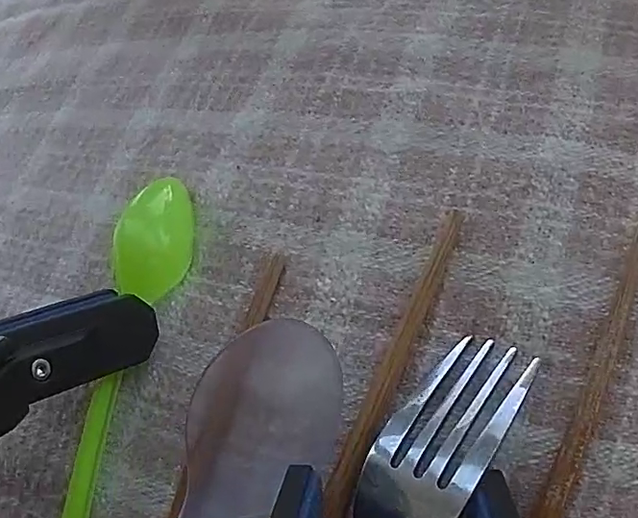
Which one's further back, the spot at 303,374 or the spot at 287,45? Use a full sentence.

Out of the spot at 303,374 and the spot at 287,45, the one further from the camera is the spot at 287,45.

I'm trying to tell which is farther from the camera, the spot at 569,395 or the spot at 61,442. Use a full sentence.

Of the two, the spot at 569,395 and the spot at 61,442, the farther is the spot at 61,442.

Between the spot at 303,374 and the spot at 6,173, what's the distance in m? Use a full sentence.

The distance of the spot at 303,374 from the spot at 6,173 is about 0.172 m.

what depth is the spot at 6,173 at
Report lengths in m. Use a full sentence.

The camera sees the spot at 6,173 at a depth of 0.231 m.

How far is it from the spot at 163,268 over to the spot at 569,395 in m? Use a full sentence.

The estimated distance from the spot at 569,395 to the spot at 163,268 is 0.114 m.

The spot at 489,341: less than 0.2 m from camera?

Yes

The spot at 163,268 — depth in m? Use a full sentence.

The depth of the spot at 163,268 is 0.167 m.

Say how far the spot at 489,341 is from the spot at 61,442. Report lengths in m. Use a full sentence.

The 3D distance between the spot at 489,341 and the spot at 61,442 comes to 0.127 m.

